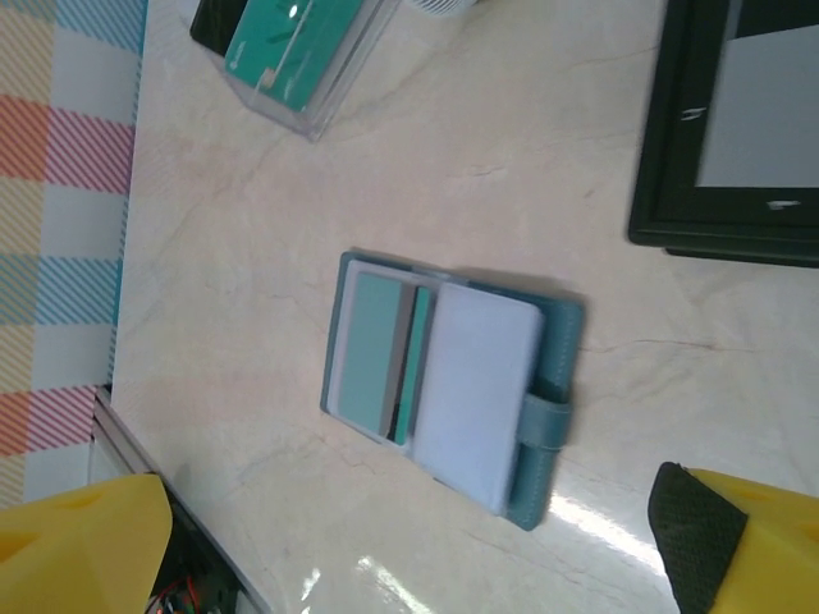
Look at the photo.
Is the teal credit card seen at column 286, row 44 less or more of a hazard to an arm working on the right side of the view than to one on the left?
less
In the picture, if the teal credit card seen at column 286, row 44 slid a little to the left, would the sideways gap between the teal credit card seen at column 286, row 44 and the wallet seen at column 451, row 367 widen?
yes
